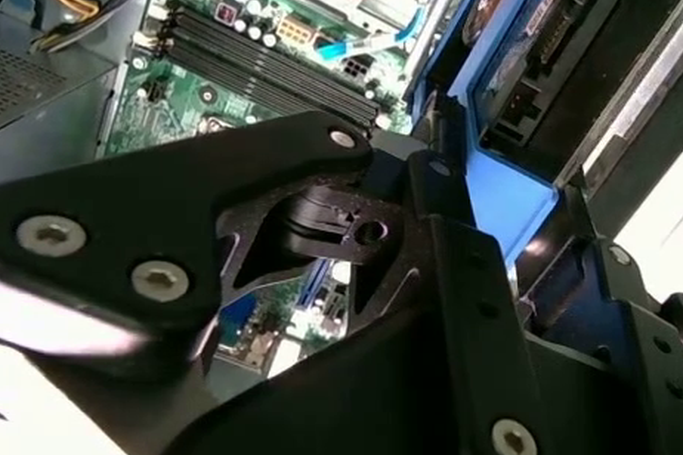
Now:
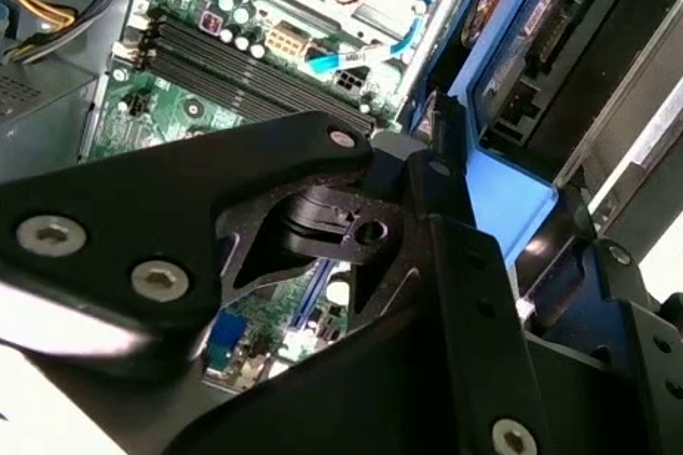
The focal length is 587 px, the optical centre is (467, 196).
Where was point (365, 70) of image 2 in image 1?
[370, 58]
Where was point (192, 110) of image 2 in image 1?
[207, 96]
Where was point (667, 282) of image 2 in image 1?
[657, 263]
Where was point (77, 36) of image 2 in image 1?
[99, 26]
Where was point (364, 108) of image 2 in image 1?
[369, 94]
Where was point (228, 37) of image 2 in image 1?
[242, 27]
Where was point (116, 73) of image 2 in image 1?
[135, 61]
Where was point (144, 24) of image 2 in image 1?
[163, 14]
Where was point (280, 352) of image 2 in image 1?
[287, 330]
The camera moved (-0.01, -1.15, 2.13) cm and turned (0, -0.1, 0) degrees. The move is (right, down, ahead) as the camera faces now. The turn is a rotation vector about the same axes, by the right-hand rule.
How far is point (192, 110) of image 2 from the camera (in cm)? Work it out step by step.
Match in image 1: (207, 96)
Lens distortion: small
Corrected for the turn = (207, 96) rotated by (0, 0.1, 0) degrees = (208, 96)
Shift in x = 208 - 192 = 16 px
Pixels from centre = 208 - 467 = -259 px
Depth = (focal length · move right - pixels from centre · move ahead) / shift = (587 · (-0.01) - (-259) · 2.13) / 16 = (-5.87 - (-551.67)) / 16 = 545.8 / 16 = 34.1 cm
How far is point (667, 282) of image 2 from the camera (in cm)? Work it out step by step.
Match in image 1: (657, 263)
Lens distortion: small
Corrected for the turn = (657, 263) rotated by (0, 0.1, 0) degrees = (658, 263)
Shift in y = 263 - 282 = -19 px
Pixels from centre = 263 - 196 = 67 px
Depth = (focal length · move down - pixels from centre · move ahead) / shift = (587 · (-1.15) - 67 · 2.13) / (-19) = (-675.05 - 142.71) / (-19) = -817.76 / (-19) = 43.0 cm
